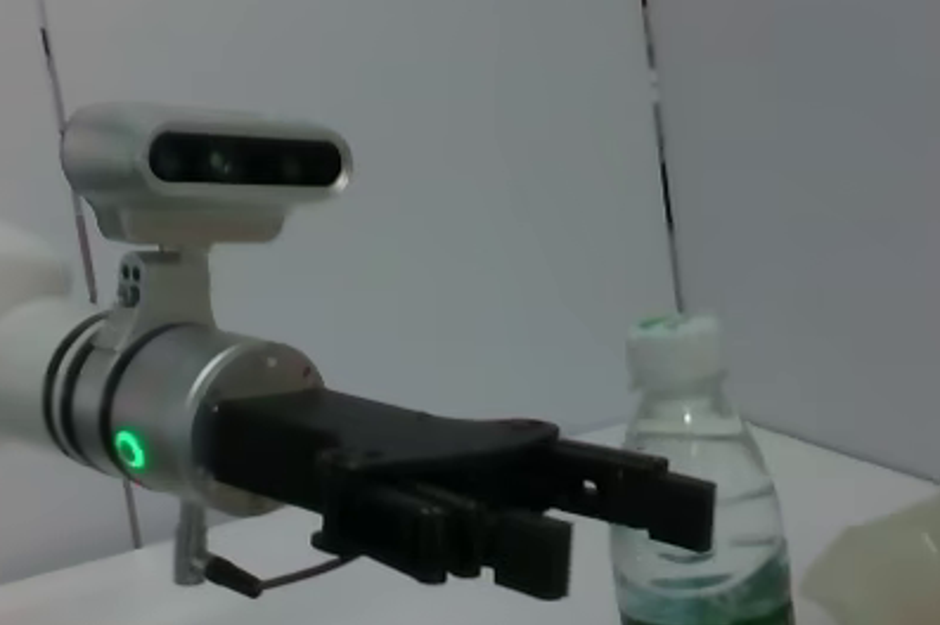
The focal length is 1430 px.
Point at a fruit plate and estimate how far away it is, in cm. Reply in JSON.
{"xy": [898, 581], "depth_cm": 59.3}
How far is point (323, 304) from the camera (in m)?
0.963
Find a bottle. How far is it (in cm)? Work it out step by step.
Location: (709, 616)
Edges: (615, 586), (787, 567)
Apparent size = √((787 − 615)² + (586 − 567)²) = 173 px
True size ≈ 5.8 cm
Depth = focal length × true size / apparent size = 1430 × 5.8 / 173 = 47.9 cm
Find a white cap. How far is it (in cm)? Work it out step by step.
Location: (671, 349)
Edges: (627, 358), (721, 344)
Apparent size = √((721 − 627)² + (358 − 344)²) = 95 px
True size ≈ 3.1 cm
Depth = focal length × true size / apparent size = 1430 × 3.1 / 95 = 46.7 cm
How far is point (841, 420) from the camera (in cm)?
90.2
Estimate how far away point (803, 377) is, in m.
0.932
